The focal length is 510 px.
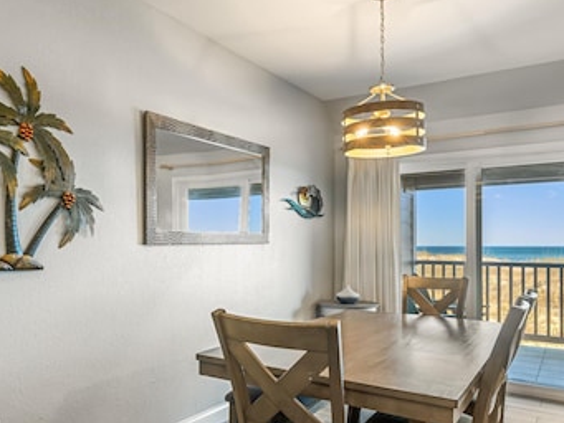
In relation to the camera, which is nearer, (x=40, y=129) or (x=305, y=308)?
(x=40, y=129)

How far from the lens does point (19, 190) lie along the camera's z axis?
1989 millimetres

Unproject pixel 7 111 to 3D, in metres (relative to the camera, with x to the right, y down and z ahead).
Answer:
(-1.09, -0.39, 1.95)

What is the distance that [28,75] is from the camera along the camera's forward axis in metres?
2.06

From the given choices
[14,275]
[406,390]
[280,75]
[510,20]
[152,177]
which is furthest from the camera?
[280,75]

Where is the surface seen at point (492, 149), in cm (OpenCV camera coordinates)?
(156, -45, 405)

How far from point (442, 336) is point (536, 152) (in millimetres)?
2124

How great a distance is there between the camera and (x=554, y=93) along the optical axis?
3871mm

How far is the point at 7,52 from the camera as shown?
202 cm

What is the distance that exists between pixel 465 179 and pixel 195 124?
2287mm

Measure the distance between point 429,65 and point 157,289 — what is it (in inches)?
100

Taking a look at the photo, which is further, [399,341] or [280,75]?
[280,75]

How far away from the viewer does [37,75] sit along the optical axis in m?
2.13

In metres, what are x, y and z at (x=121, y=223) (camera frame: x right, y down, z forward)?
(-0.81, 0.06, 2.50)

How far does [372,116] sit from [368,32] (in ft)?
3.51

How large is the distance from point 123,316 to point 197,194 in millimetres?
895

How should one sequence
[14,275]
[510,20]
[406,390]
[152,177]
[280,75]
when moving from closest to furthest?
[406,390], [14,275], [152,177], [510,20], [280,75]

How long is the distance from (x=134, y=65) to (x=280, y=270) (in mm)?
1843

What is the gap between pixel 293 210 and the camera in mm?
4022

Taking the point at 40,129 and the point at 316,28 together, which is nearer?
the point at 40,129

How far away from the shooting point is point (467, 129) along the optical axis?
4.14 metres

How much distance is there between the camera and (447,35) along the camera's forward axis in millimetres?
3349

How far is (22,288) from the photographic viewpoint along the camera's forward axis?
78.3 inches
